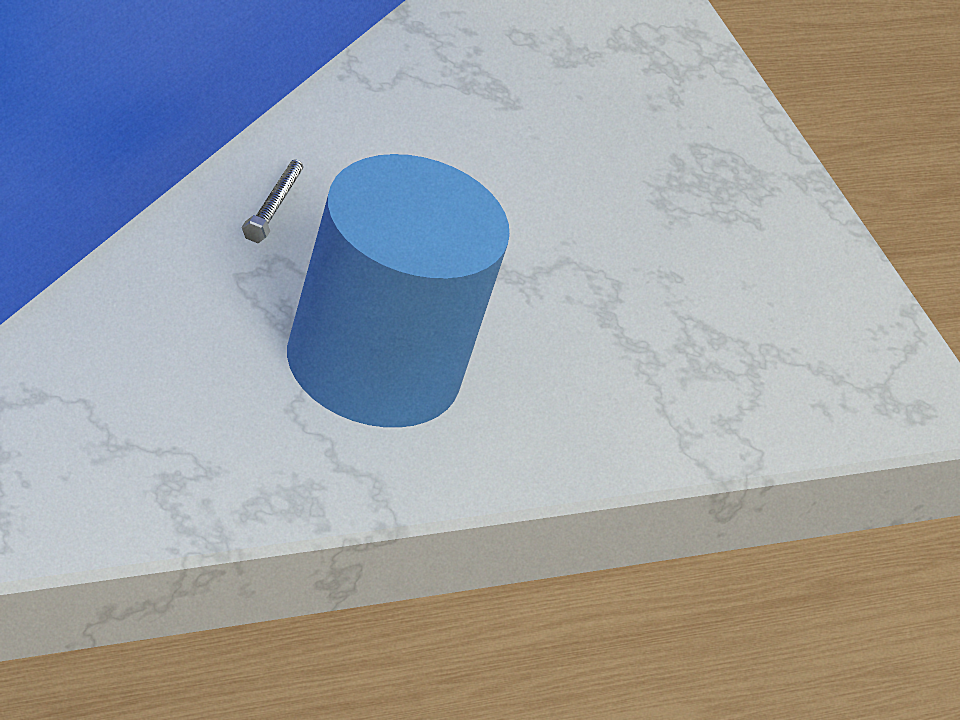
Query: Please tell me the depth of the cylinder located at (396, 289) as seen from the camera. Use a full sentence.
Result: Relative to the camera, the cylinder located at (396, 289) sits at a depth of 0.686 m.
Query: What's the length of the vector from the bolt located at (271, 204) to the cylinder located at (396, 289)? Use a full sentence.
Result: Between the bolt located at (271, 204) and the cylinder located at (396, 289), the distance is 0.087 m.
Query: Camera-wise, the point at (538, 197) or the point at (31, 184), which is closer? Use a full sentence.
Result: Between the point at (538, 197) and the point at (31, 184), the one more in the foreground is the point at (31, 184).
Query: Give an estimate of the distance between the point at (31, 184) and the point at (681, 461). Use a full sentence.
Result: In the real scene, the point at (31, 184) and the point at (681, 461) are separated by 0.180 m, point to point.
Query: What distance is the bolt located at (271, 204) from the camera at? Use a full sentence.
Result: From where the picture was taken, the bolt located at (271, 204) is about 0.762 m away.
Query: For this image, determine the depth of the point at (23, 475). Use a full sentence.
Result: The depth of the point at (23, 475) is 0.676 m.
